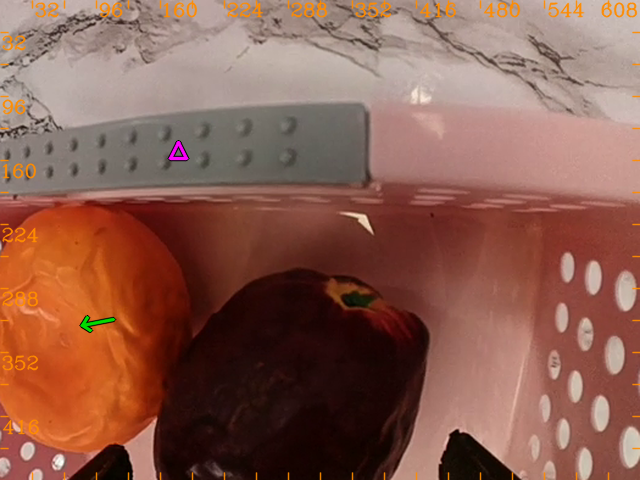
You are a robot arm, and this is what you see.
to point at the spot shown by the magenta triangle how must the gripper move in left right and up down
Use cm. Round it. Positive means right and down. (-2, -8)
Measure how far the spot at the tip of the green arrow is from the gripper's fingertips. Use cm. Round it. 6
